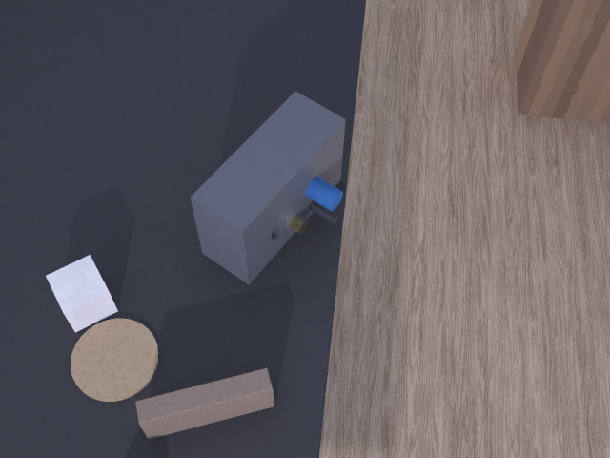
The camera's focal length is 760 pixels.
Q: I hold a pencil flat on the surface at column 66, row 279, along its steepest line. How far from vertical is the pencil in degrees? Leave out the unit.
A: 90
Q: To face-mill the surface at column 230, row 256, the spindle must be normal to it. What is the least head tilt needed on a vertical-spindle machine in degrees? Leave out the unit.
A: 90
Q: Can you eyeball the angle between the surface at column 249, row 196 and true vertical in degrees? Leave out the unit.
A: 90
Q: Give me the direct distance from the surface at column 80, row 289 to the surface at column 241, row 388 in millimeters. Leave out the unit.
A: 198
